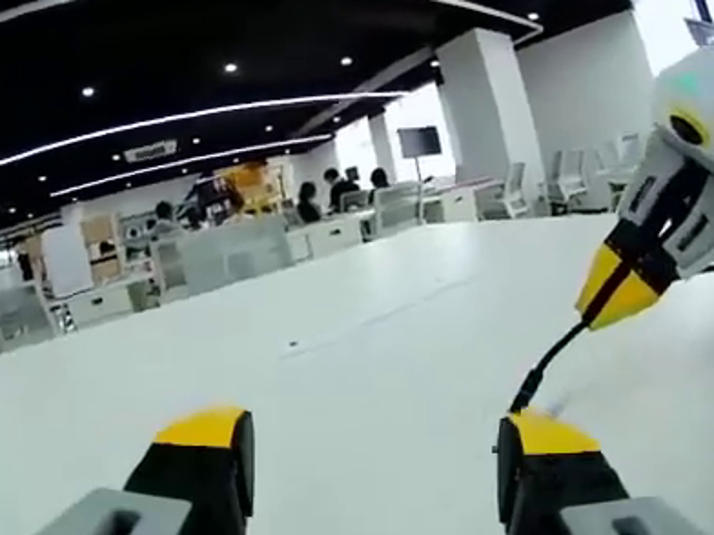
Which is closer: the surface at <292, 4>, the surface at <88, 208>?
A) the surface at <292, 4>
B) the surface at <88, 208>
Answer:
A
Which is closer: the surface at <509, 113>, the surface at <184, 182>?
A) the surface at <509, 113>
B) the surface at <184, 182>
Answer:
A
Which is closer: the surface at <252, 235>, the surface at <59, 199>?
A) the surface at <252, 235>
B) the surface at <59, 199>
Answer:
A
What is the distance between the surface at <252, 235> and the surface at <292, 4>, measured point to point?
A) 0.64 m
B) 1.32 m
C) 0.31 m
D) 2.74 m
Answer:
D
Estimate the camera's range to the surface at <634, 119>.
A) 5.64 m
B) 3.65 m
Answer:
B
